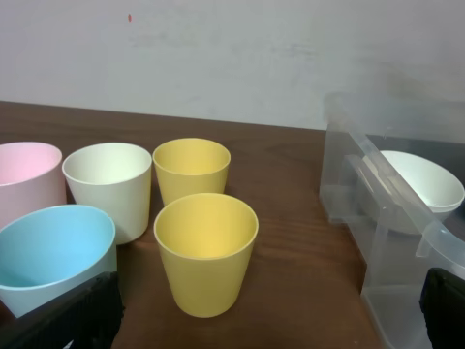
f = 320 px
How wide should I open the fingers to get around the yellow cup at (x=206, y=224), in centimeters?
I'd put it at 6.8 cm.
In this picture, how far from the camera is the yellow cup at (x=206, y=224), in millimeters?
About 273 mm from the camera.
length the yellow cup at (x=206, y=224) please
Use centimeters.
close to 9.8 cm
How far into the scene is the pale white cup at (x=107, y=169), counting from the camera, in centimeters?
32.5 cm, roughly.
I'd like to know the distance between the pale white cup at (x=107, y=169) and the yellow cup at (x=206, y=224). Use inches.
Estimated: 5.3 in.
